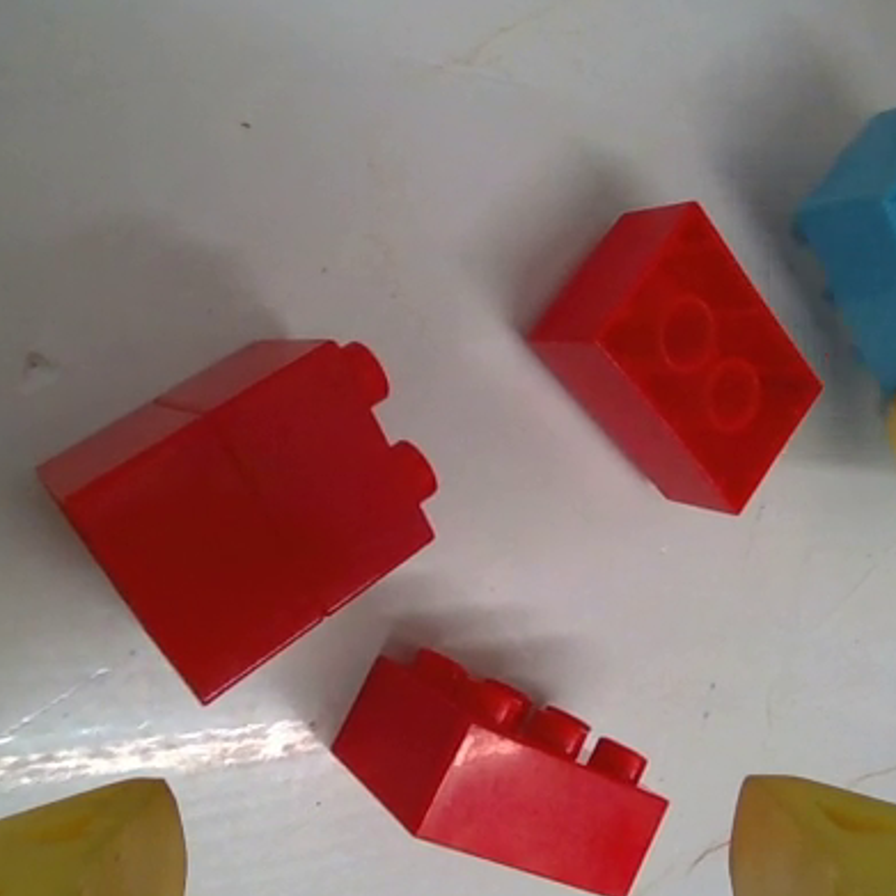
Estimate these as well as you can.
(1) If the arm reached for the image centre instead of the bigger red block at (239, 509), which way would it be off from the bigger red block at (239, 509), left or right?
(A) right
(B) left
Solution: A
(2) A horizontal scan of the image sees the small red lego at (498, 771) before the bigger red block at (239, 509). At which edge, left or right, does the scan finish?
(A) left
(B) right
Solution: A
